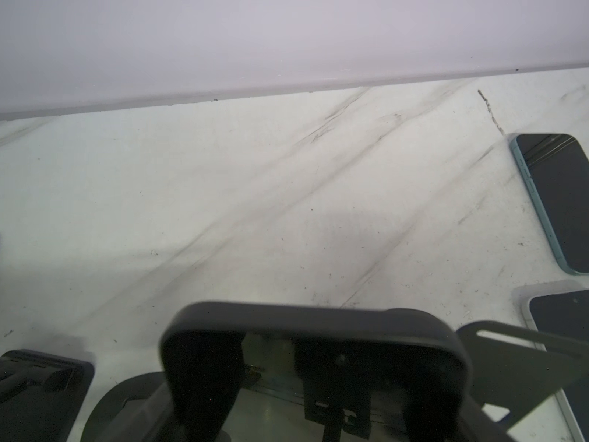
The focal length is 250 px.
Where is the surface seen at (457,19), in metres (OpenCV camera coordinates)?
(0.196, -0.226, 0.284)

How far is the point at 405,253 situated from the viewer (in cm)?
22.9

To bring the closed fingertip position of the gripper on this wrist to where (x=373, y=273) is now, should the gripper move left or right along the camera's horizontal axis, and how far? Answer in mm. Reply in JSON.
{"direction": "right", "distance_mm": 67}

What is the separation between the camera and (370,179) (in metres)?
0.260

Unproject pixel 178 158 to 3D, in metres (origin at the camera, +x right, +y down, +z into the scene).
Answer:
(-0.126, -0.063, 0.276)

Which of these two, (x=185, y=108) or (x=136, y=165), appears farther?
(x=185, y=108)

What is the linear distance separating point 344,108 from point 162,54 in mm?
220

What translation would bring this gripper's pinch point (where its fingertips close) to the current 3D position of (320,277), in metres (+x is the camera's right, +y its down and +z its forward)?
(0.019, -0.002, 0.126)

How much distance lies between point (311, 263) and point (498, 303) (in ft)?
0.546

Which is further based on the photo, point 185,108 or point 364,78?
point 364,78

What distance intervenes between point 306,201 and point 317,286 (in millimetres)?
80

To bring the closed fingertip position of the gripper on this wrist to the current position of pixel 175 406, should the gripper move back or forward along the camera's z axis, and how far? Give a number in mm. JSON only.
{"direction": "back", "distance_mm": 33}

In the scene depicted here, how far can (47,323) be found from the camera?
8.46 inches

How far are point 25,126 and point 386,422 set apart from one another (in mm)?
434

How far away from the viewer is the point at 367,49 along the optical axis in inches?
12.06

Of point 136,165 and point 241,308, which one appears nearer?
point 241,308

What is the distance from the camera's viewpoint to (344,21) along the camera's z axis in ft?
0.906

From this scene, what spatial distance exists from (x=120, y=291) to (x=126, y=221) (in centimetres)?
6.4

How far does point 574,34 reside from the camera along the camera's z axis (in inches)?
12.35

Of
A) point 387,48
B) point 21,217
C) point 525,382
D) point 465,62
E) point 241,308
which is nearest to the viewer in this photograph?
point 241,308

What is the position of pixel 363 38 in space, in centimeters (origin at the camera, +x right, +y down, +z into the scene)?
(8.4, -20.7, 29.4)

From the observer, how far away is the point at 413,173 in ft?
0.859

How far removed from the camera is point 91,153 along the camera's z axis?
0.923 ft

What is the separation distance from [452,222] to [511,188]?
0.082m

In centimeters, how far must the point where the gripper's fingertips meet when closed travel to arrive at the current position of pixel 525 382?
10.2

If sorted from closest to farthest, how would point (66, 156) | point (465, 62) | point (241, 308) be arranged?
1. point (241, 308)
2. point (66, 156)
3. point (465, 62)

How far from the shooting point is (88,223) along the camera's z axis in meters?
0.249
